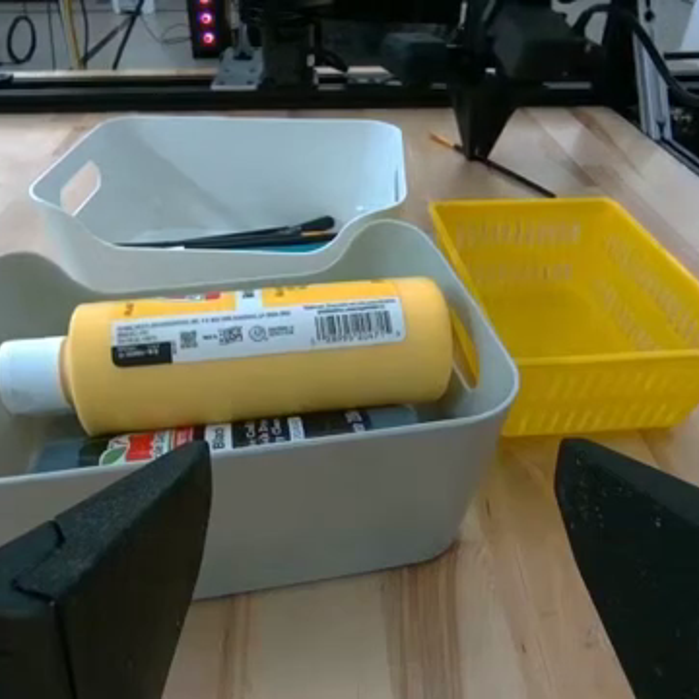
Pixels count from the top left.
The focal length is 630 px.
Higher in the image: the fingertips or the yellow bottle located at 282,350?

In the image, the yellow bottle located at 282,350 appears higher than the fingertips.

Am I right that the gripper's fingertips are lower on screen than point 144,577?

No.

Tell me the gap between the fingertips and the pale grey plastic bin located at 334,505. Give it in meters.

Approximately 0.100 m.

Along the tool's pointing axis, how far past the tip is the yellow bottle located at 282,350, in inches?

I'd say 4.4 in.

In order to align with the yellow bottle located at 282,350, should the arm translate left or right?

Left for the yellow bottle located at 282,350.

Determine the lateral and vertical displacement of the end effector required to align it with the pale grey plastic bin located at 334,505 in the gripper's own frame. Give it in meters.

It's 0.009 m left and 0.060 m down.

